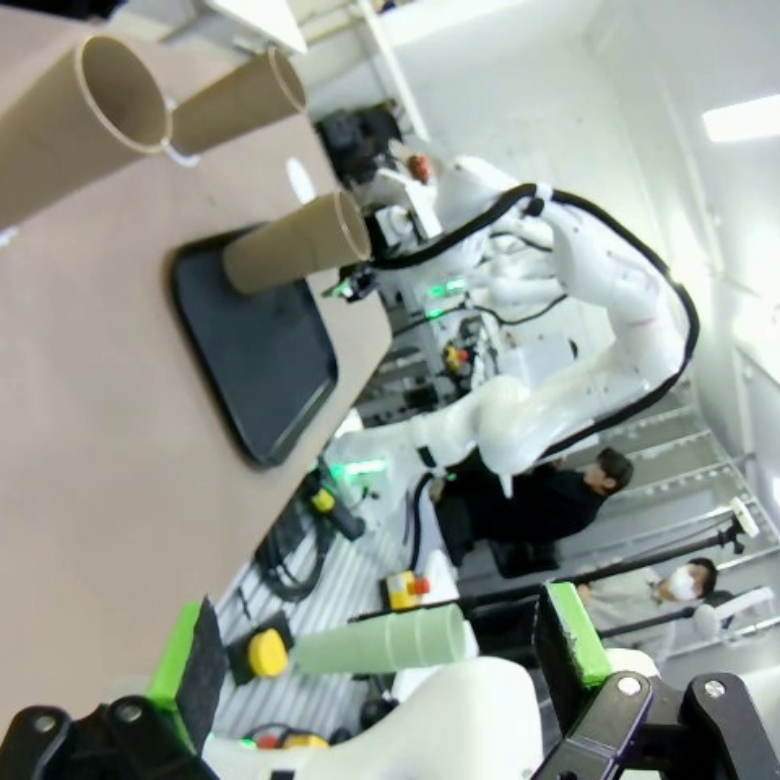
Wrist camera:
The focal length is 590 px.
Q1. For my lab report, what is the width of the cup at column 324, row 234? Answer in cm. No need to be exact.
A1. 7 cm

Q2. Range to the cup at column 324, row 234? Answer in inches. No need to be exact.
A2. 24 in

